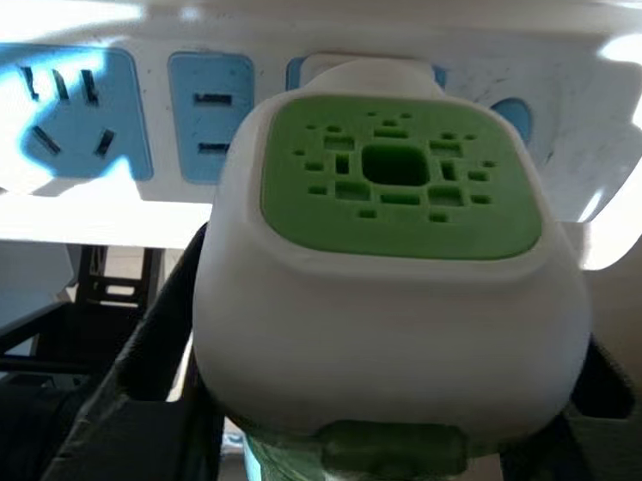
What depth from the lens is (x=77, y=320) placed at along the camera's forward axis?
750 millimetres

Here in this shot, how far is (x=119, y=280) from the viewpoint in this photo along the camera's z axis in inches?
32.60

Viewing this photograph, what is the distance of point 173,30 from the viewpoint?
12.9 cm

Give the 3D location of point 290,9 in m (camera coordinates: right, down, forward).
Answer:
(-0.007, -0.053, 0.129)

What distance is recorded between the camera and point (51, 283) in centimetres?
104.3

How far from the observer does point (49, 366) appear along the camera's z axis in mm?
584

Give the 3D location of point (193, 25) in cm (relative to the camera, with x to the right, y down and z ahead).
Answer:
(-2.9, -5.0, 12.9)

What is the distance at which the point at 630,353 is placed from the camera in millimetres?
1623

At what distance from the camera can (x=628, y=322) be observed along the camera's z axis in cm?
151.9

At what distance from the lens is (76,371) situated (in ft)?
1.934
